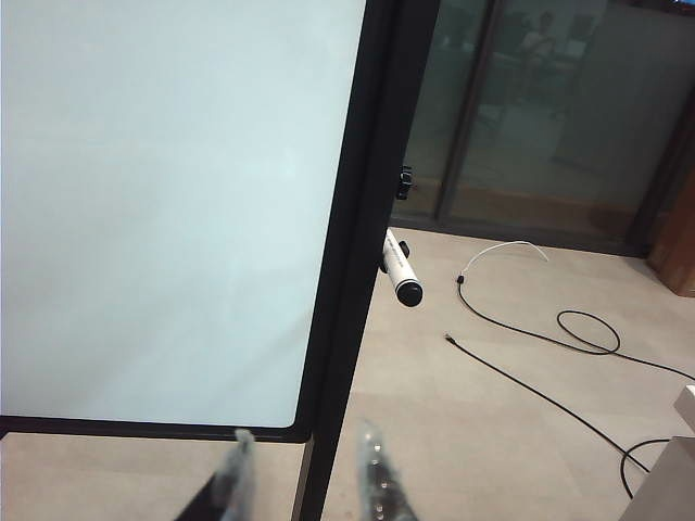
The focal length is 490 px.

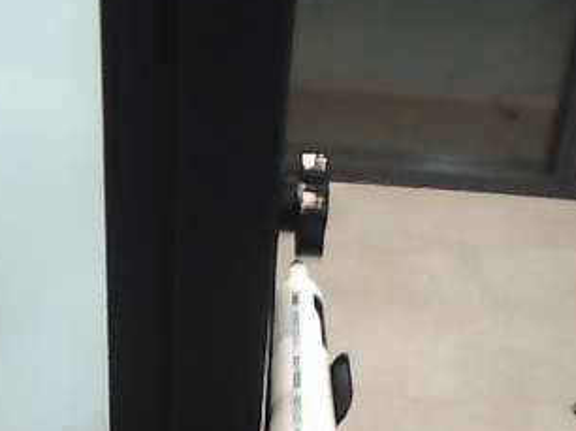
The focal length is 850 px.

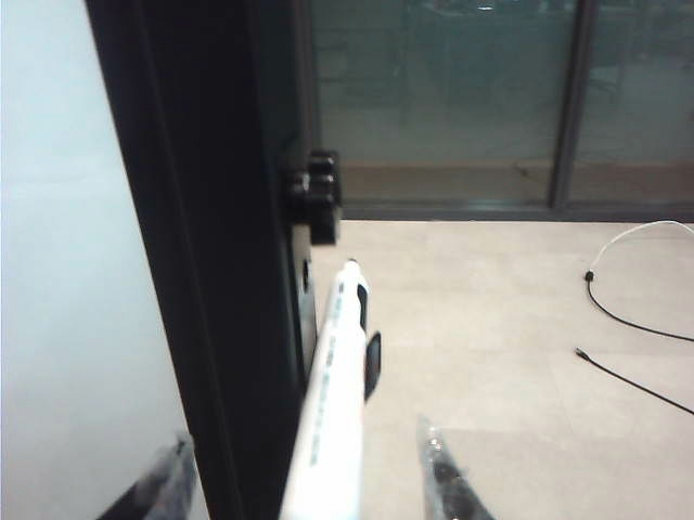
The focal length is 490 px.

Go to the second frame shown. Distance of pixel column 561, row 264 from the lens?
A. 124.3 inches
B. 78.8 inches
B.
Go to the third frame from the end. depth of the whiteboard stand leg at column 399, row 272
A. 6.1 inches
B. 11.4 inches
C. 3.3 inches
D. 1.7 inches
B.
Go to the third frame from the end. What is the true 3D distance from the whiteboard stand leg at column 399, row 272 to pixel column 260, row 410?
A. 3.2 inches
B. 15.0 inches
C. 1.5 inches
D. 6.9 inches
D.
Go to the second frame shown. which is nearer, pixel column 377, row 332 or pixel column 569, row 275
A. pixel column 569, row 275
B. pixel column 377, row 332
B.
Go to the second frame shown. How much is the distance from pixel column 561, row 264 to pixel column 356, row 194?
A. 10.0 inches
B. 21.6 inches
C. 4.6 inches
B.
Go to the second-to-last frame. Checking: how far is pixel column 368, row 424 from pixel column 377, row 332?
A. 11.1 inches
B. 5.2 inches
A.
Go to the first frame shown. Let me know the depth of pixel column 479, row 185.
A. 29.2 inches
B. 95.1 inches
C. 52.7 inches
B.
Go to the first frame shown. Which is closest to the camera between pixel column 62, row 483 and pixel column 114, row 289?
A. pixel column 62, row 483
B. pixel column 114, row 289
B.
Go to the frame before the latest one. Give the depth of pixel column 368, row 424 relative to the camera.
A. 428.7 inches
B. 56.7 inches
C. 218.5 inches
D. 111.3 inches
B.
